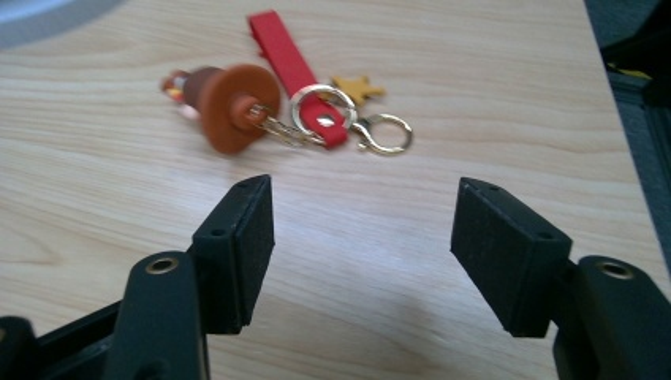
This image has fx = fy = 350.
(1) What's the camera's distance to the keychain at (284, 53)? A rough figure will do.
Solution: The z-distance from the camera to the keychain at (284, 53) is 188 mm.
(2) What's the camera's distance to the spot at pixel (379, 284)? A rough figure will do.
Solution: The depth of the spot at pixel (379, 284) is 128 mm.
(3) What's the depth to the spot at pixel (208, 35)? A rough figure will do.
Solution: From where the picture was taken, the spot at pixel (208, 35) is about 212 mm away.
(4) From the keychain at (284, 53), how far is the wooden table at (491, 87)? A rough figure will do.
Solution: The distance separating the keychain at (284, 53) and the wooden table at (491, 87) is roughly 114 mm.
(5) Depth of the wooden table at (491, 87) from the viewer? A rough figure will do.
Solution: In camera coordinates, the wooden table at (491, 87) has a depth of 186 mm.
